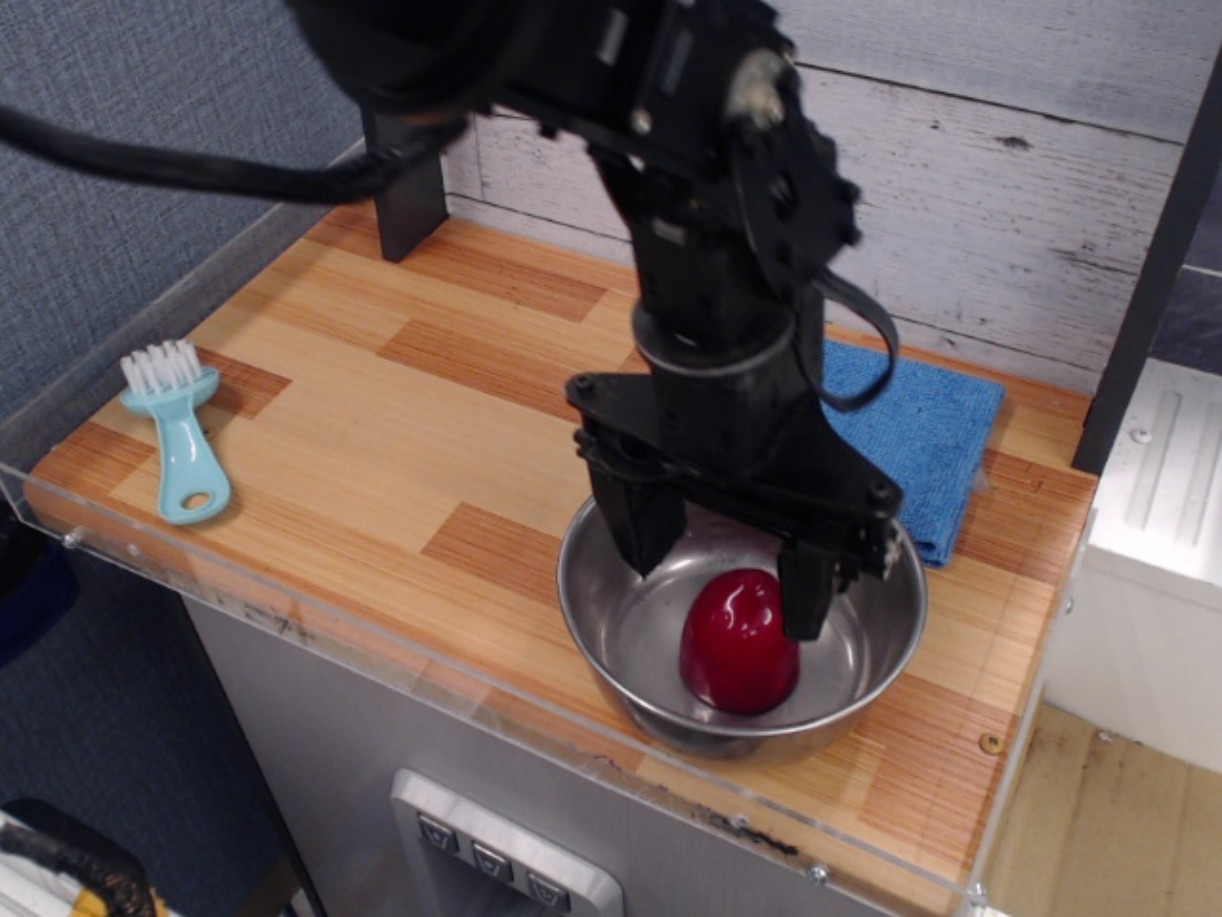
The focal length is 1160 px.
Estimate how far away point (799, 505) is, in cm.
32.2
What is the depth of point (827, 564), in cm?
30.8
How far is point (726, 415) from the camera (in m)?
0.29
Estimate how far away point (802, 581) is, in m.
0.32
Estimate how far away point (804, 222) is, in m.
0.26
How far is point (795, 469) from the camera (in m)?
0.31
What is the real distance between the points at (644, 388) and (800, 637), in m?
0.09
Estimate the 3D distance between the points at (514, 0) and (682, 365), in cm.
12.4
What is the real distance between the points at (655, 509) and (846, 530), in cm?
7.1
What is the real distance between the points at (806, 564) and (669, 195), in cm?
10.8
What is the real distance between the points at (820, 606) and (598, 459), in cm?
7.6
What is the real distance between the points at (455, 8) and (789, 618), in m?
0.22
